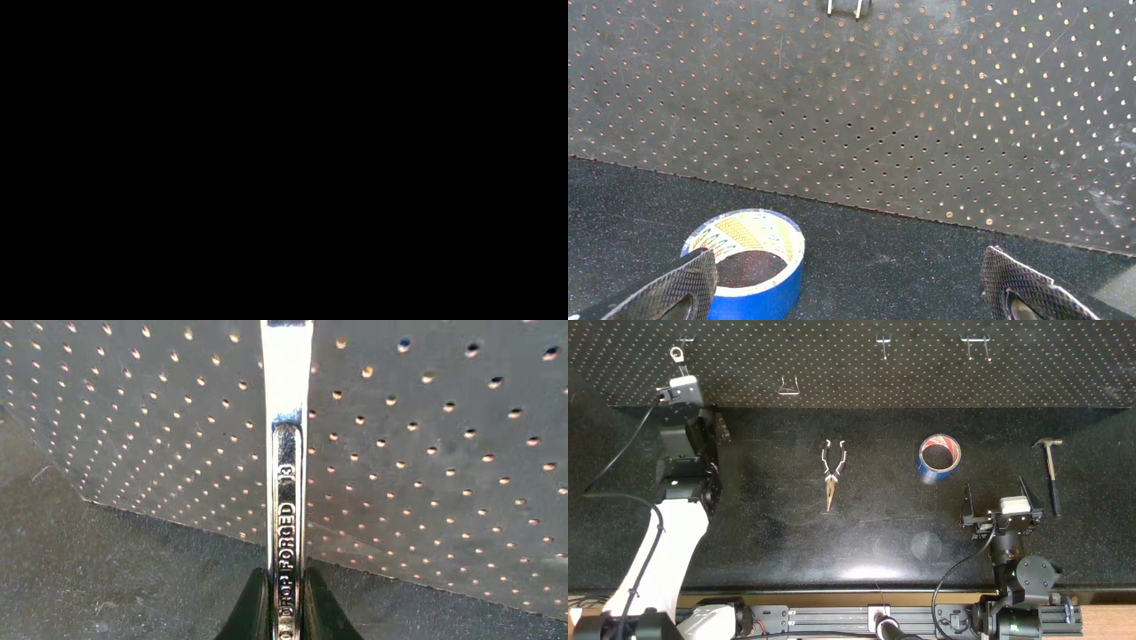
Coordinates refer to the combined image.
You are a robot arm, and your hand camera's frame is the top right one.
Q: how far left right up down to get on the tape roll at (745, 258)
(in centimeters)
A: left 9.9, down 12.9
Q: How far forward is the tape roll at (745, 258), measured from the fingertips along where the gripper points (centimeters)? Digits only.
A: 11.8
